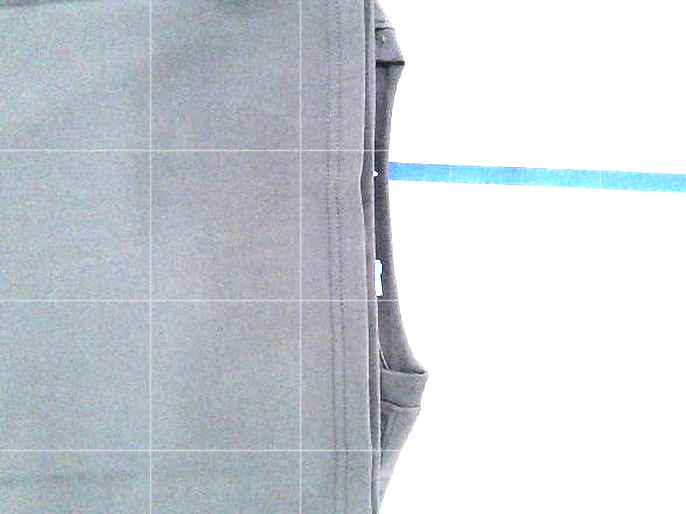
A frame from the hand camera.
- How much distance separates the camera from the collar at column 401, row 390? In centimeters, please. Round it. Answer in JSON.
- {"value_cm": 28}
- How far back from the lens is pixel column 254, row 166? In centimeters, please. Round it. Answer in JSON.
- {"value_cm": 29}
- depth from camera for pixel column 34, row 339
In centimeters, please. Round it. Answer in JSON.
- {"value_cm": 31}
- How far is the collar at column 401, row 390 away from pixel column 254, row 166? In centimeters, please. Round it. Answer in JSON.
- {"value_cm": 14}
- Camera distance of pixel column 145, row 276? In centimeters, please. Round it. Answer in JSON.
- {"value_cm": 30}
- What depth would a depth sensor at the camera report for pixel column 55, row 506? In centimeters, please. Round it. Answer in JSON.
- {"value_cm": 31}
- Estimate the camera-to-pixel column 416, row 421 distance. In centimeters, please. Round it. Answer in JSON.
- {"value_cm": 29}
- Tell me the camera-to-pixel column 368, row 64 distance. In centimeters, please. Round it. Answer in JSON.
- {"value_cm": 28}
